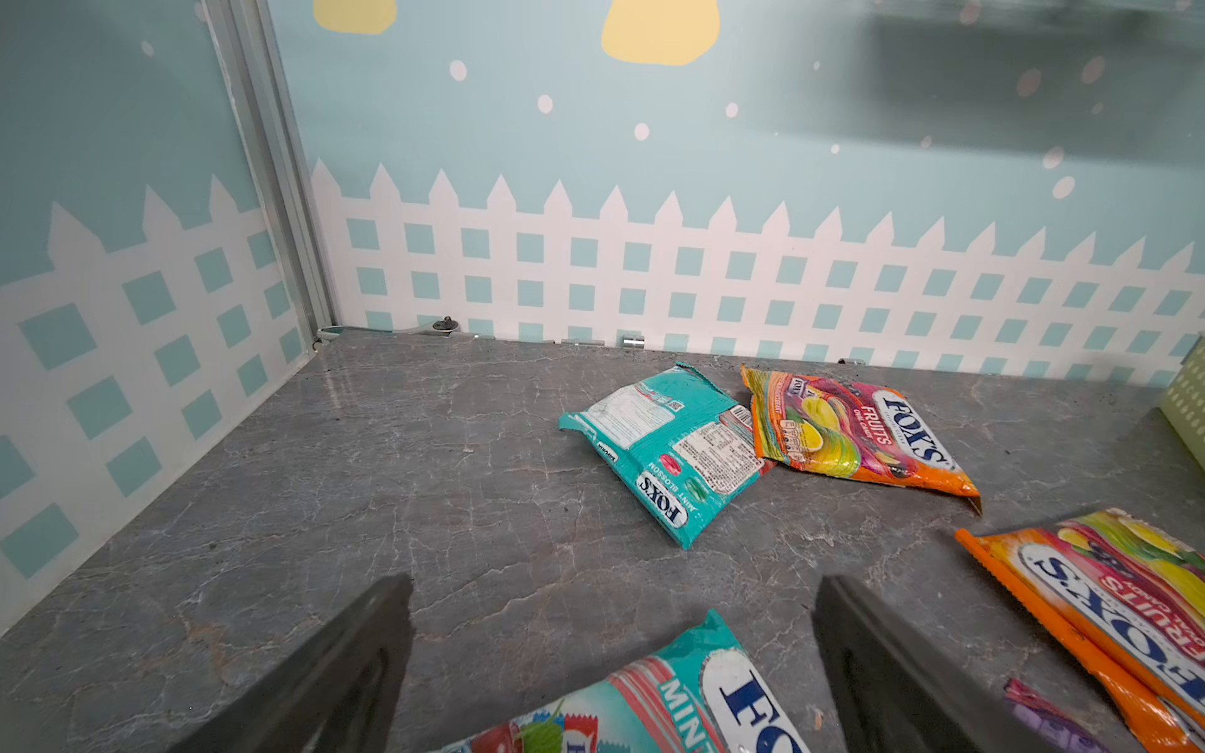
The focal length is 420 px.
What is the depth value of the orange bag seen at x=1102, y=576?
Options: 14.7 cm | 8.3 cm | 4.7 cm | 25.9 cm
25.9 cm

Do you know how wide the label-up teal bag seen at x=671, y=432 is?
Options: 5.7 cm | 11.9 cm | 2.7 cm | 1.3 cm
11.9 cm

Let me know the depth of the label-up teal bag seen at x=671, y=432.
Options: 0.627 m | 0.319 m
0.319 m

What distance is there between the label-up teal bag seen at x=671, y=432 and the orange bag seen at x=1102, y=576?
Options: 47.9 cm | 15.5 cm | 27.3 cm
27.3 cm

